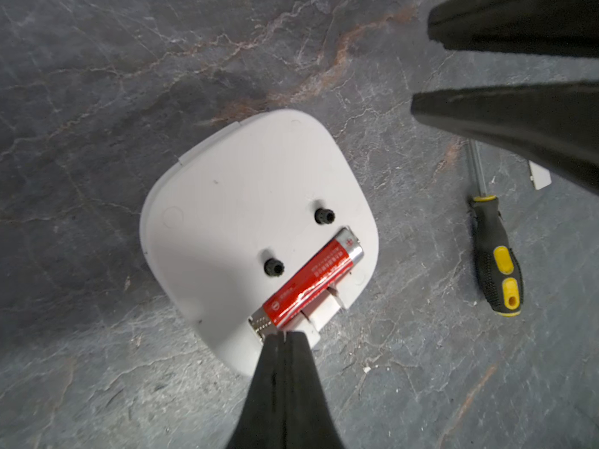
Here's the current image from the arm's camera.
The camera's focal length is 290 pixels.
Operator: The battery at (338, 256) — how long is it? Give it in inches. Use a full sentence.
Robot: The actual length of the battery at (338, 256) is close to 1.9 inches.
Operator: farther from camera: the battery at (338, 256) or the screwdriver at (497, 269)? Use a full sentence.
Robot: Comparing the battery at (338, 256) with the screwdriver at (497, 269), the object at greater depth is the screwdriver.
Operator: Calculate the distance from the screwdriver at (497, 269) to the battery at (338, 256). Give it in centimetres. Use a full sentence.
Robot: The real-world distance between the screwdriver at (497, 269) and the battery at (338, 256) is approximately 16.8 centimetres.
